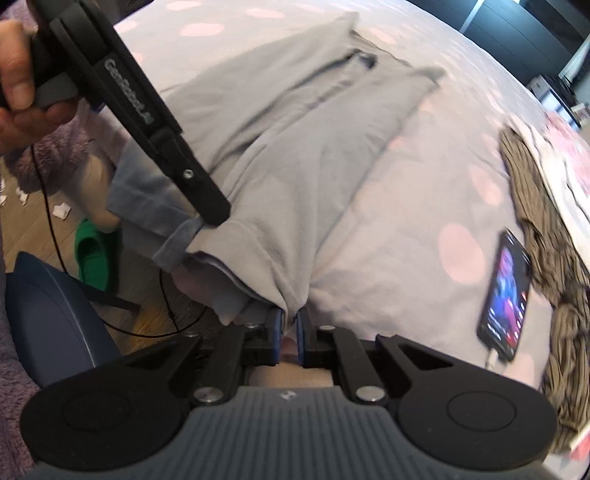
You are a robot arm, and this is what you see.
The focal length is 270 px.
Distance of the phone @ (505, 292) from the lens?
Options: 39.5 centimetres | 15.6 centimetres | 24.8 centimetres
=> 24.8 centimetres
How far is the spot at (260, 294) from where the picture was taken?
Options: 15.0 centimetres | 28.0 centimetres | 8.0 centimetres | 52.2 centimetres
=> 15.0 centimetres
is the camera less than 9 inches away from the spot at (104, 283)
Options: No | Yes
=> No
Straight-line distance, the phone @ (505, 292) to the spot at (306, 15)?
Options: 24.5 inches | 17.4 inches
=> 24.5 inches
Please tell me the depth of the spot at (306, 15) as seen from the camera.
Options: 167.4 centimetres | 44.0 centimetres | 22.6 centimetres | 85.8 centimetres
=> 44.0 centimetres
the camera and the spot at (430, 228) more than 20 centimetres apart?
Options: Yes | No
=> Yes
